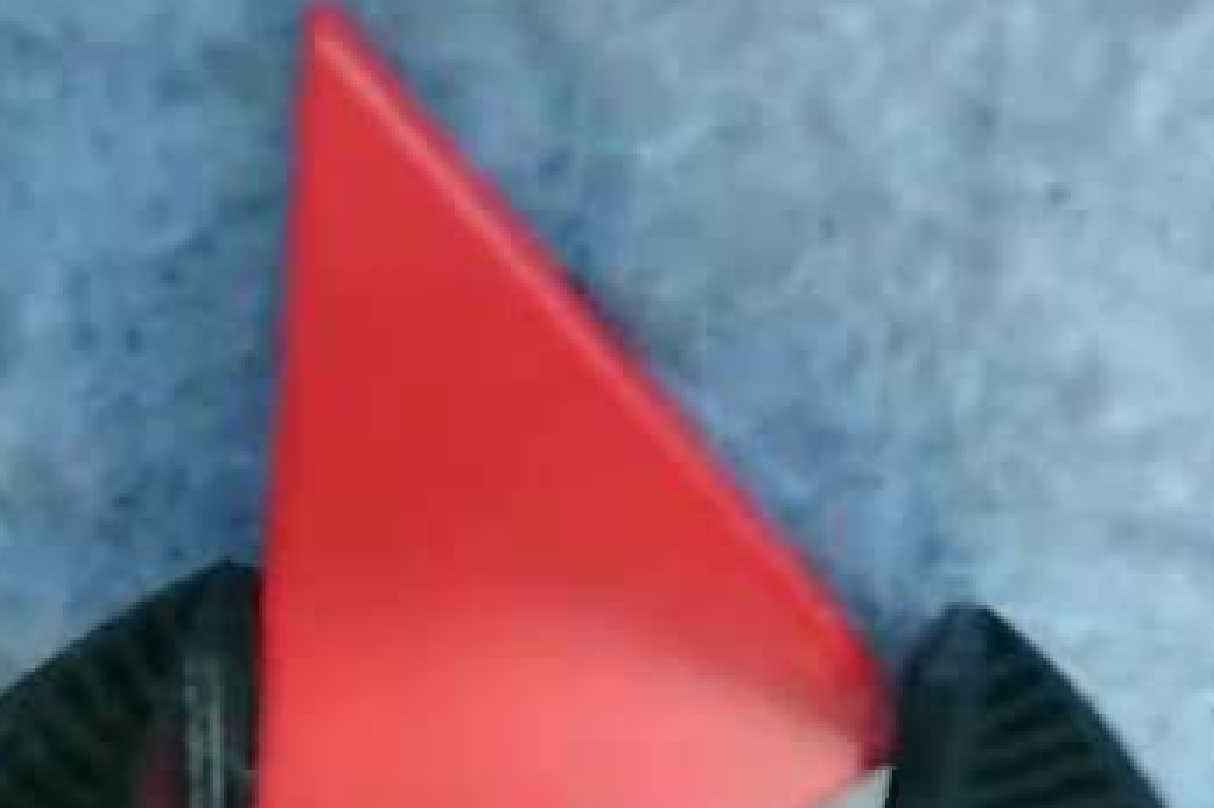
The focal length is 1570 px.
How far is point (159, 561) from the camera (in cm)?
11.8
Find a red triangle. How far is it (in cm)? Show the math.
Location: (558, 687)
Opposite edges: (268, 578), (844, 622)
Apparent size = sqrt((844 - 268)^2 + (622 - 578)^2) = 578 px
True size: about 4.0 cm
Depth = focal length * true size / apparent size = 1570 * 4.0 / 578 = 10.9 cm
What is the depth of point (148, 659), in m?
0.107
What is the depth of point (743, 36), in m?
0.102
